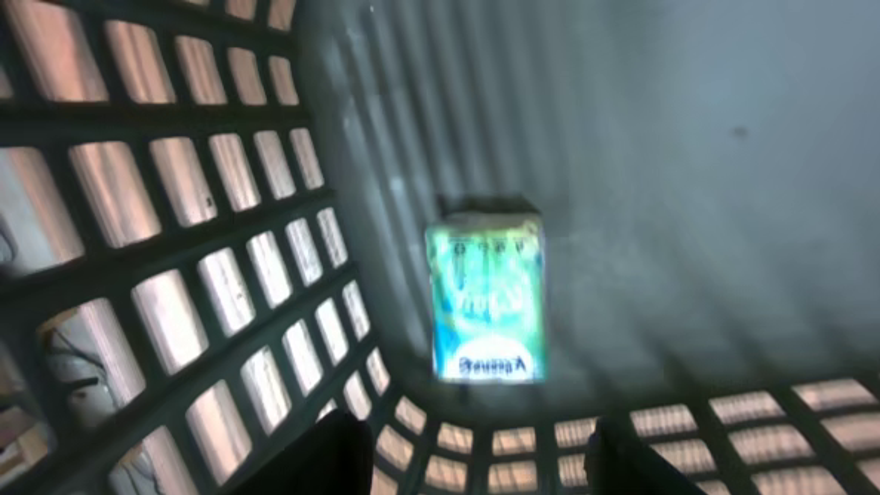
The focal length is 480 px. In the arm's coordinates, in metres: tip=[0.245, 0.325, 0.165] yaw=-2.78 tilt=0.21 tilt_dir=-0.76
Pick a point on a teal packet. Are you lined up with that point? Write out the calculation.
Teal packet: pixel (485, 246)
Going straight down, the gripper lands at: (499, 276)
Offset right in the image ≈ -0.007 m
Offset up in the image ≈ 0.013 m
Image right, in the arm's axes = (cos(yaw), sin(yaw)) = (cos(-2.78), sin(-2.78)) = (-0.935, -0.354)
Image up, in the arm's axes = (-sin(yaw), cos(yaw)) = (0.354, -0.935)
Move = offset right × image right + offset up × image up = -0.007 × (-0.935, -0.354) + 0.013 × (0.354, -0.935) = (0.011, -0.010) m
Target = tip + move = (0.245, 0.325) + (0.011, -0.010) = (0.256, 0.315) m
Distance to move = √(0.011² + (-0.010)²) = 0.015 m
Lined up (within 0.02 m)? 0.015 < 0.02, so yes
